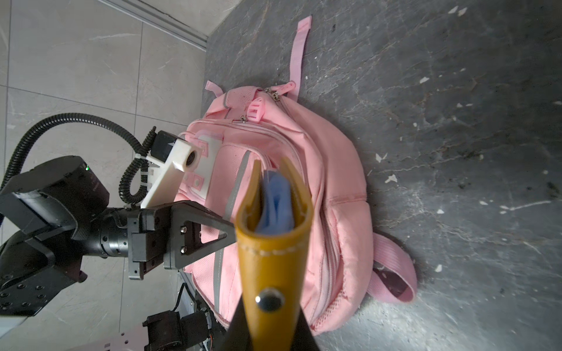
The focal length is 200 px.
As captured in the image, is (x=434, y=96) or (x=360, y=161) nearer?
(x=434, y=96)

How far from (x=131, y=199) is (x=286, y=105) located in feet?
0.749

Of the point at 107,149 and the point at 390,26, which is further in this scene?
the point at 107,149

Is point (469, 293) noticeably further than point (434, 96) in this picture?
No

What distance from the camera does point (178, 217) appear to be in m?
0.217

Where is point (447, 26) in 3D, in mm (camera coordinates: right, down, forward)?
(155, -122, 173)

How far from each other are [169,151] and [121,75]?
1.828 ft

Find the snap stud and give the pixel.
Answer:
(268,299)

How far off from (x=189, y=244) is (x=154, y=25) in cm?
71.0

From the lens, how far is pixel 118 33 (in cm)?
58.0

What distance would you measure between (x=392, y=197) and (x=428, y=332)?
0.111 m

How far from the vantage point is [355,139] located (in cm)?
23.2

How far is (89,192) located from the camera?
216 millimetres

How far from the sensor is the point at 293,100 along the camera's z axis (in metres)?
0.295

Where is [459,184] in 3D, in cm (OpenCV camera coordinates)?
(15.5, 0.7, 16.1)

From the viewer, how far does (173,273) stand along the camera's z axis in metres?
0.749

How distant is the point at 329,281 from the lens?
0.601 ft

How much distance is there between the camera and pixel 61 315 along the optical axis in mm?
573
